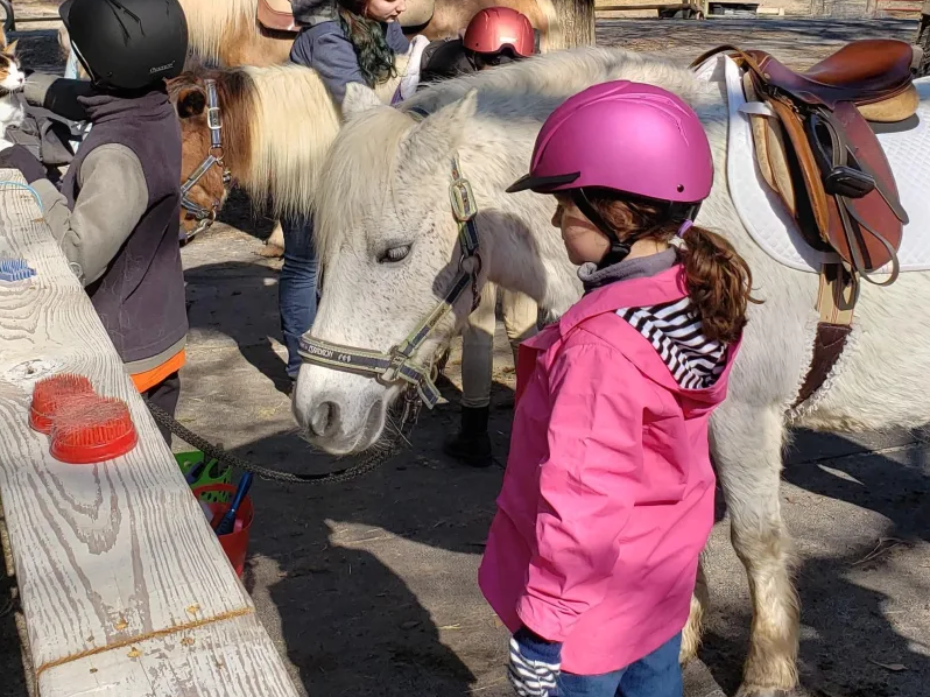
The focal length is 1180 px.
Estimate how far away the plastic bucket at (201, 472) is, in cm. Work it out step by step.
Edges: (174, 453), (233, 484)
Physical span ≈ 20.0 cm
Span in the image = sqrt((233 - 174)^2 + (484 - 453)^2) = 67 px
Distance = focal length * physical span / span in the image = 1180 * 20.0 / 67 = 352.2 cm
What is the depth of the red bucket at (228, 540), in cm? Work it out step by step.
Edges: (194, 485), (242, 577)
Physical span ≈ 29.6 cm
Span in the image = sqrt((242 - 194)^2 + (577 - 485)^2) = 104 px
Distance = focal length * physical span / span in the image = 1180 * 29.6 / 104 = 335.8 cm
